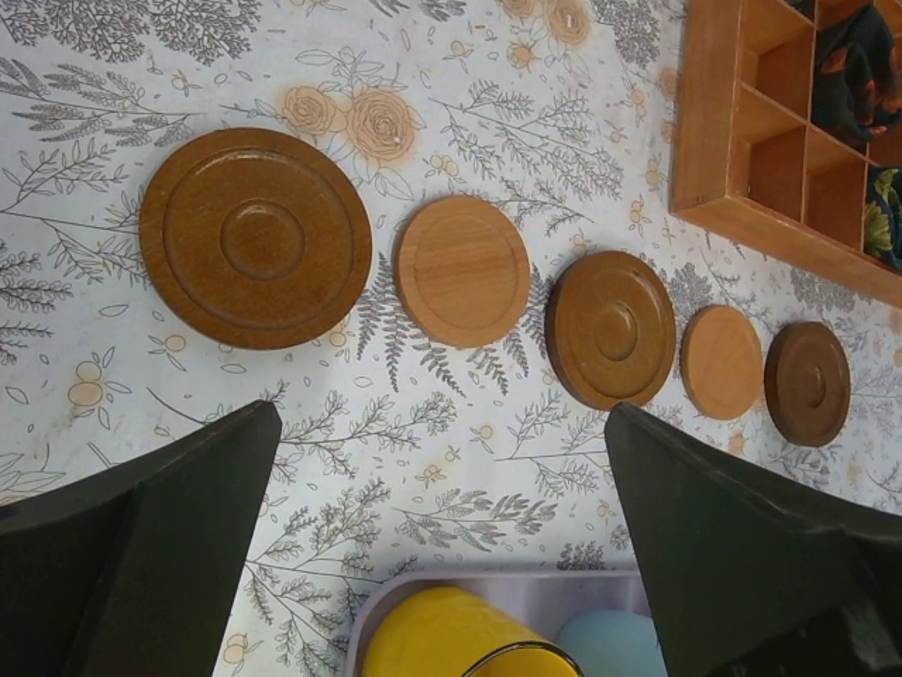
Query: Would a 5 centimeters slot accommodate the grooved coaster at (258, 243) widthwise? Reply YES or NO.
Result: NO.
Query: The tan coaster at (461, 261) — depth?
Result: Roughly 32.2 centimeters.
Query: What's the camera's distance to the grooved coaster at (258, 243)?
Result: Roughly 26.9 centimeters.
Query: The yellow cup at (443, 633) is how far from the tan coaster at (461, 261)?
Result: Roughly 19.5 centimeters.
